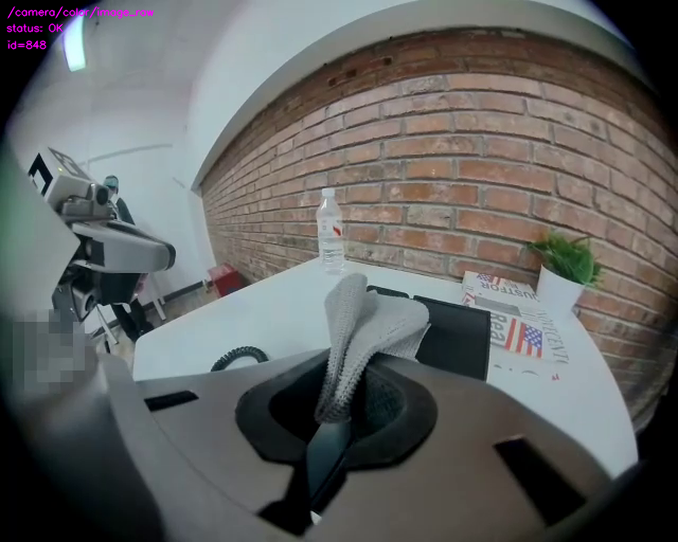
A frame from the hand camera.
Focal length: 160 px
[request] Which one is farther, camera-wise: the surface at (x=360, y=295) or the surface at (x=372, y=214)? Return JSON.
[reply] {"value": "surface at (x=372, y=214)"}
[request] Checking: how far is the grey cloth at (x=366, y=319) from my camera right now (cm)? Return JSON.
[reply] {"value_cm": 10.6}
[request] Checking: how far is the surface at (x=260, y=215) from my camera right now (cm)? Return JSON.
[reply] {"value_cm": 82.3}
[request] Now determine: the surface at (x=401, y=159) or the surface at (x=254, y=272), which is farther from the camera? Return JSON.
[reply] {"value": "surface at (x=254, y=272)"}
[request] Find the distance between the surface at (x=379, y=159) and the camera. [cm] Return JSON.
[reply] {"value_cm": 38.2}
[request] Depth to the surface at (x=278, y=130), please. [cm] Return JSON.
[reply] {"value_cm": 55.3}
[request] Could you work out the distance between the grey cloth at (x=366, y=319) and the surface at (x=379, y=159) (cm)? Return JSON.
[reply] {"value_cm": 44.3}
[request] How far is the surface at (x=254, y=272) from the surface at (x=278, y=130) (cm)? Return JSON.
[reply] {"value_cm": 93.6}
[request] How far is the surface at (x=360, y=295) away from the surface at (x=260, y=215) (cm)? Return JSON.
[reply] {"value_cm": 90.2}
